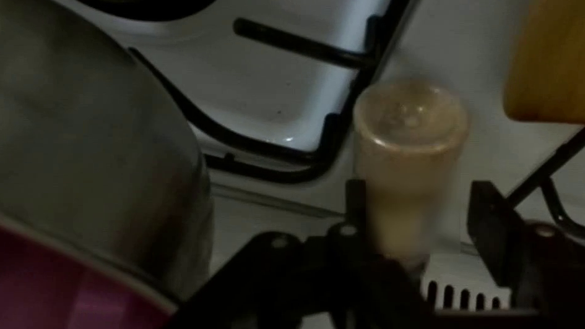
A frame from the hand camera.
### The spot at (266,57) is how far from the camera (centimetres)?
I'd estimate 22.3 centimetres.

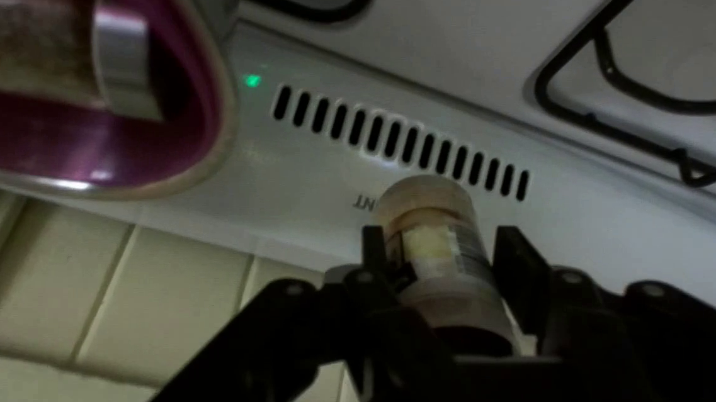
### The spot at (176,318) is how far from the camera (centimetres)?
I'd estimate 31.5 centimetres.

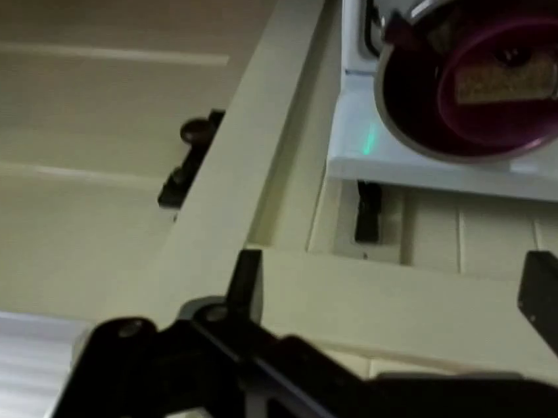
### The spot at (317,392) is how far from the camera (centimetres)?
I'd estimate 8.3 centimetres.

